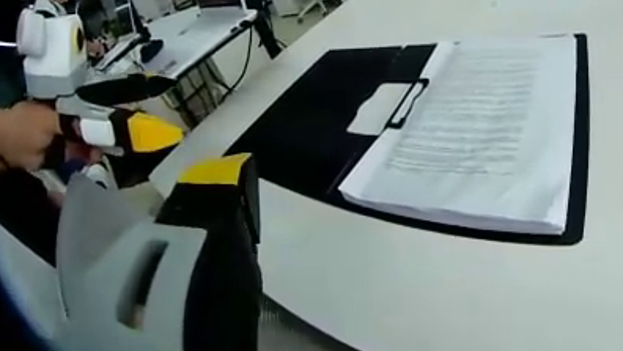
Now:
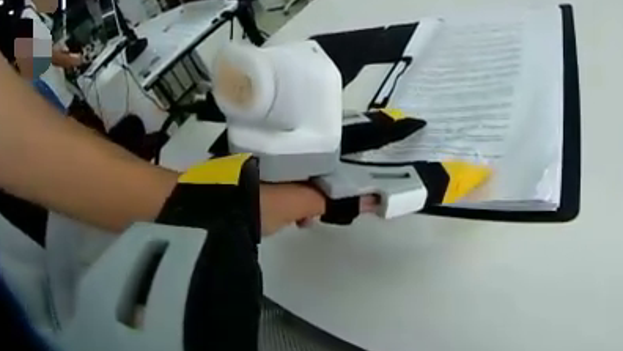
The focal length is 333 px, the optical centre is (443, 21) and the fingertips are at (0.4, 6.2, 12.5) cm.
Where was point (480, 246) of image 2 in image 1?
[486, 264]
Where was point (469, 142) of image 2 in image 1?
[481, 162]
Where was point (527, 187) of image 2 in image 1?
[535, 209]
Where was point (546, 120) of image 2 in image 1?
[556, 146]
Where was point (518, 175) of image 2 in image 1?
[527, 197]
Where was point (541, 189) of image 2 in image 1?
[549, 214]
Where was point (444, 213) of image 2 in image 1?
[453, 231]
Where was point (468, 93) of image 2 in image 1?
[481, 117]
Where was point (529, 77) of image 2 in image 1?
[541, 104]
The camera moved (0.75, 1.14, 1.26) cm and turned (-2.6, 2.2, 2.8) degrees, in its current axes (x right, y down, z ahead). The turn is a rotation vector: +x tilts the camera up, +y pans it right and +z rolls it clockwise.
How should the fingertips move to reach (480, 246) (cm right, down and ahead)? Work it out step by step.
Same point in image 1: (486, 264)
Lens distortion: too large to triangulate
Estimated depth ≈ 19.8 cm
Right of the camera ≈ 2.7 cm
Down from the camera ≈ 16.1 cm
From the fingertips = (right, down, depth) - fingertips = (2.7, 16.1, 19.8) - (0.4, 6.2, 12.5) = (2.3, 9.9, 7.3) cm
Would the fingertips close on that exact spot? no
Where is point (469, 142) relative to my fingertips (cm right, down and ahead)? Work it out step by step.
Same point in image 1: (481, 162)
Lens distortion: small
Without the rotation = (481, 162) rotated by (2.6, -2.2, -2.8) degrees = (474, 142)
Parallax in x = 474 - 469 = 5 px, too small to triangulate
Estimated depth ≈ 27.7 cm
Right of the camera ≈ 2.3 cm
Down from the camera ≈ 10.6 cm
From the fingertips = (right, down, depth) - fingertips = (2.3, 10.6, 27.7) - (0.4, 6.2, 12.5) = (1.9, 4.4, 15.2) cm
Would the fingertips close on that exact spot? no
